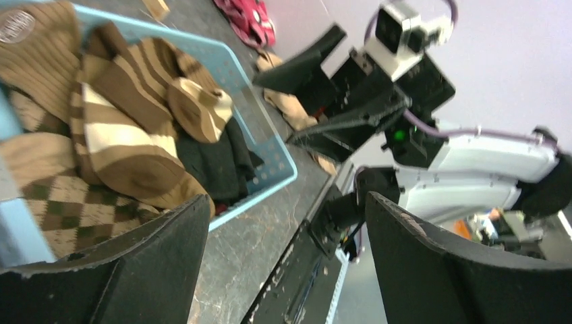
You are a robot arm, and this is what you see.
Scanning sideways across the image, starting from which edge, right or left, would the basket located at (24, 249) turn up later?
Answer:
Right
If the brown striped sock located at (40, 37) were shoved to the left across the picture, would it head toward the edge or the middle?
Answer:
The edge
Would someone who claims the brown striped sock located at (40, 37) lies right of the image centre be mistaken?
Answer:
Yes
